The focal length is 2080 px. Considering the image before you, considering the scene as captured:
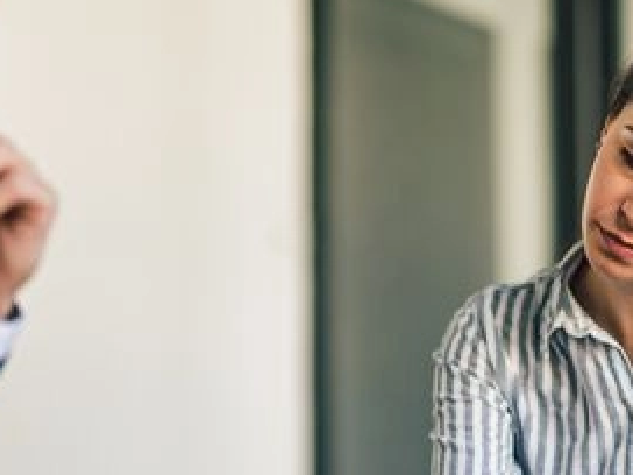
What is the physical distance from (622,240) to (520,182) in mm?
2556

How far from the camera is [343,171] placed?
4.65 meters

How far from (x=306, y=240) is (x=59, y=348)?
966 millimetres

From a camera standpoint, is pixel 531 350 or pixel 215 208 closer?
pixel 531 350

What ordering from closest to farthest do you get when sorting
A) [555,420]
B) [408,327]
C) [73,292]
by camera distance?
1. [555,420]
2. [73,292]
3. [408,327]

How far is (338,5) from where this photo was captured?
4692 mm

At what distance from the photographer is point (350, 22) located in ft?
15.3

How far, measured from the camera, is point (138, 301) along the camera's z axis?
403 cm

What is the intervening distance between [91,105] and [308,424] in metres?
1.03

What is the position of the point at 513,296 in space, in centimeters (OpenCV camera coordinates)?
(19, 6, 202)

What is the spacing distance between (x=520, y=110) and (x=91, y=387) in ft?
3.84

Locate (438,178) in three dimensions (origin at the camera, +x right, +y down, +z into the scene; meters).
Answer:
(0.27, -0.13, 4.53)

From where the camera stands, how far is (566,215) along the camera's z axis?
14.4ft

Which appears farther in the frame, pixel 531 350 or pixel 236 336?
pixel 236 336

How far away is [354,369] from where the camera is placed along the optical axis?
4589 mm

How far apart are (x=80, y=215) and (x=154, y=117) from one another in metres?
0.34

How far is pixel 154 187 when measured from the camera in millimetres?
4104

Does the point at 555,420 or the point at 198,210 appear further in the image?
the point at 198,210

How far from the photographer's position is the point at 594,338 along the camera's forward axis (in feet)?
6.37

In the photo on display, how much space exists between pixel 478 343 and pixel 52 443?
188 cm

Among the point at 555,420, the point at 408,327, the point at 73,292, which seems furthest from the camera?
the point at 408,327

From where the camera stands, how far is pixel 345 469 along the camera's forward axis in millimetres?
4580

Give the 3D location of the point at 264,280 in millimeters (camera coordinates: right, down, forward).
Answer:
(-113, 93, 4484)
